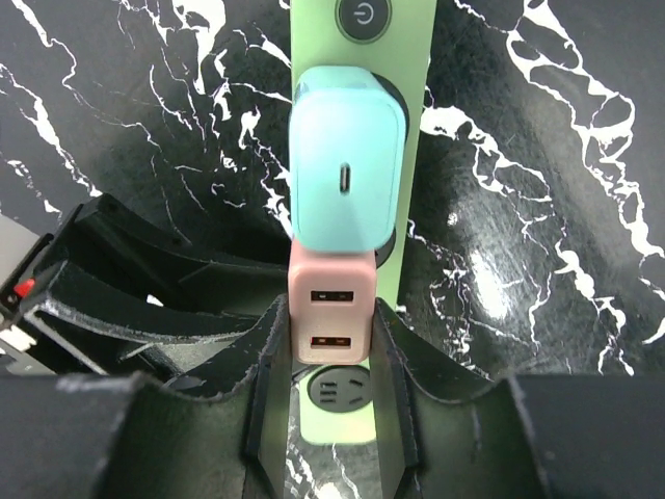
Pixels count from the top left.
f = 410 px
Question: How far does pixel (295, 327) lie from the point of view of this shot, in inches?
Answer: 5.1 in.

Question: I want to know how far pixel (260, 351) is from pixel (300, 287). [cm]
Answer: 2.8 cm.

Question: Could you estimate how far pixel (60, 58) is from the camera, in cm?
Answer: 23.7 cm.

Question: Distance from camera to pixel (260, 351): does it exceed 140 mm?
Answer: No.

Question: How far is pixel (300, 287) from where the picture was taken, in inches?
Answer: 4.6 in.

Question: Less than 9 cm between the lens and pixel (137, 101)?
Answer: No.

